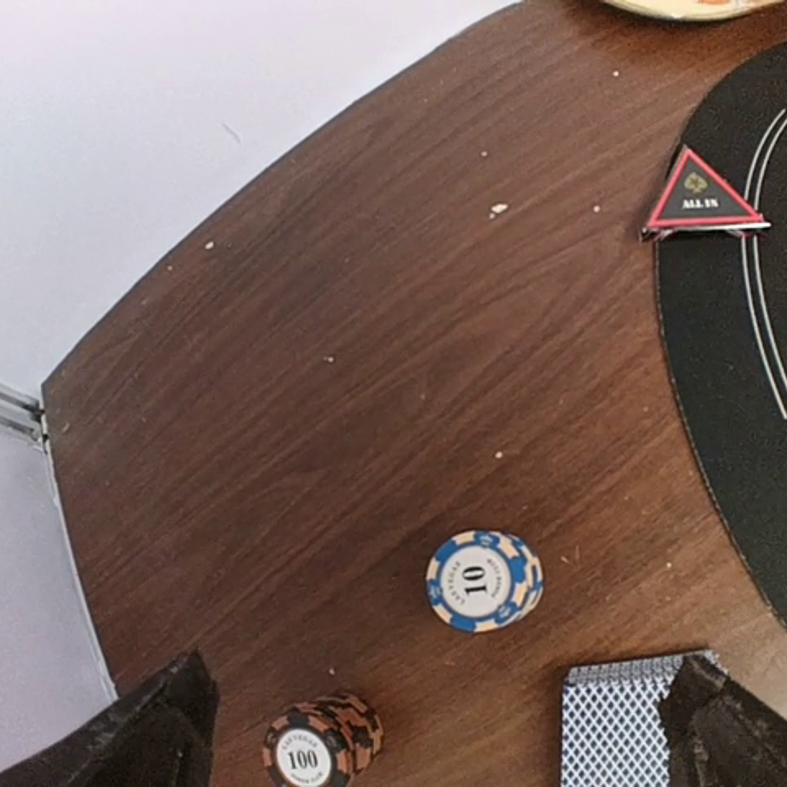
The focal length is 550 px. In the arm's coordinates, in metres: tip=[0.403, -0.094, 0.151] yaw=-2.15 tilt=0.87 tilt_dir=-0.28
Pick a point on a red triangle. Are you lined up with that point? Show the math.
Red triangle: pixel (740, 213)
Going straight down, the gripper lands at: (544, 654)
Gap right in the picture ≈ 0.119 m
Gap up in the picture ≈ 0.195 m
Picture right, in the arm's axes = (cos(yaw), sin(yaw)) = (cos(-2.15), sin(-2.15)) = (-0.547, -0.837)
Picture up, in the arm's axes = (-sin(yaw), cos(yaw)) = (0.837, -0.547)
Move = gap right × picture right + gap up × picture up = 0.119 × (-0.547, -0.837) + 0.195 × (0.837, -0.547) = (0.098, -0.206) m
Goal = tip + move = (0.403, -0.094) + (0.098, -0.206) = (0.501, -0.300) m
Length of the move = √(0.098² + (-0.206)²) = 0.228 m
Lined up (within 0.02 m)? 0.228 ≥ 0.02, so no
